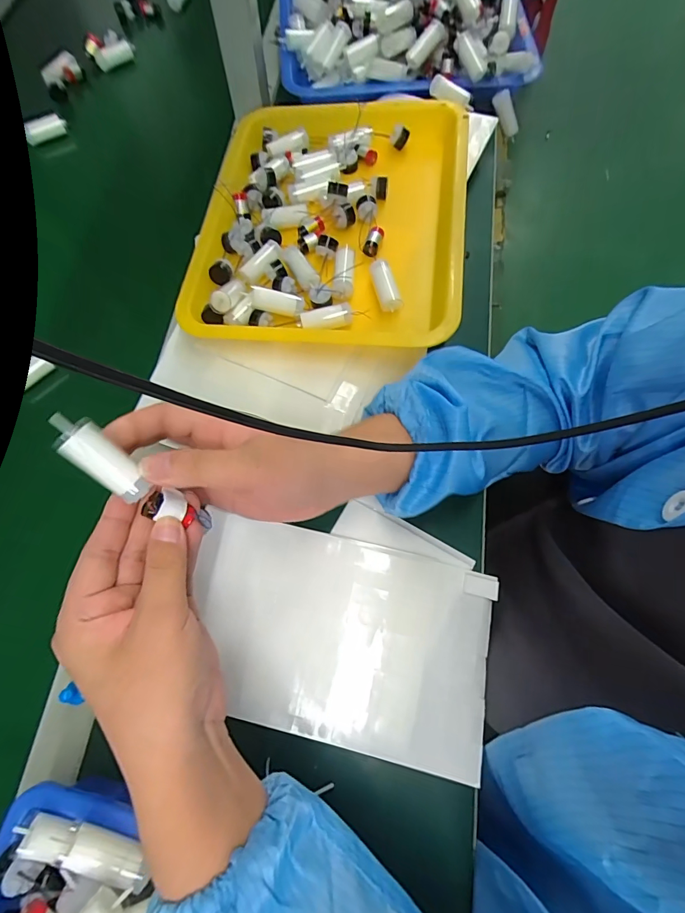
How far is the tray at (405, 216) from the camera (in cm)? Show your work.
Endpoints: (191, 256), (465, 256)
True span: about 28.1 cm
Apparent span = 465 - 191 = 274 px
Focal length: about 420 px
Distance = focal length * true span / apparent span = 420 * 28.1 / 274 = 43.1 cm
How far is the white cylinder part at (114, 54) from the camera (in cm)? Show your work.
Endpoints: (95, 64), (133, 47)
True span: about 5.7 cm
Apparent span = sqrt((133 - 95)^2 + (64 - 47)^2) = 42 px
Distance = focal length * true span / apparent span = 420 * 5.7 / 42 = 57.0 cm
